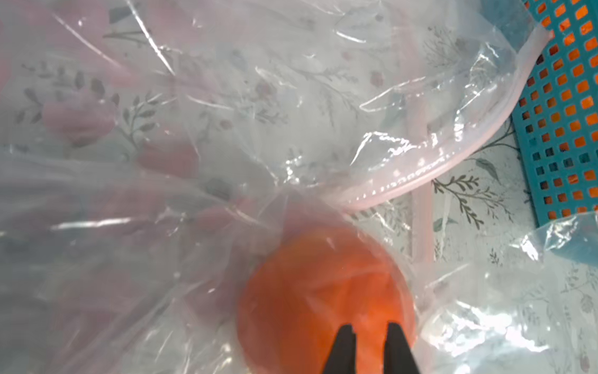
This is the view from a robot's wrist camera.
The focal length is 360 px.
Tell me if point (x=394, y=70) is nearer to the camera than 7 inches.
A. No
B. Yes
A. No
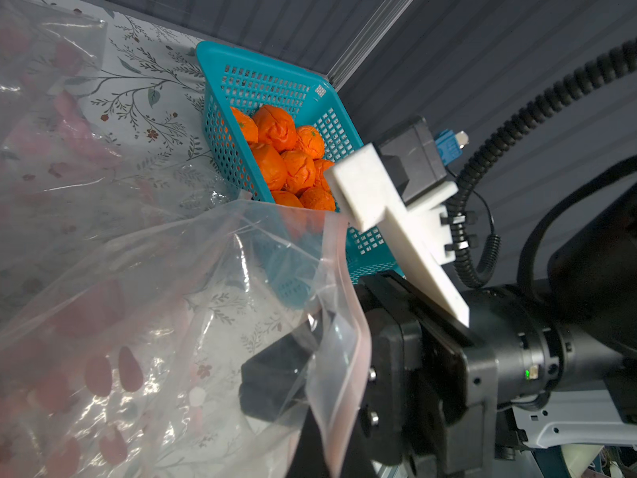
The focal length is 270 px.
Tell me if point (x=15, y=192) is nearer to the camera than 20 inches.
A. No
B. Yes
B. Yes
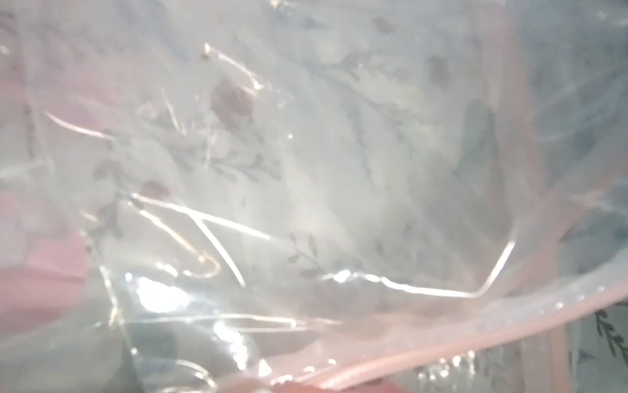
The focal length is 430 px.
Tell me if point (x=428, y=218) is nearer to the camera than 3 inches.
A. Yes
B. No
B. No
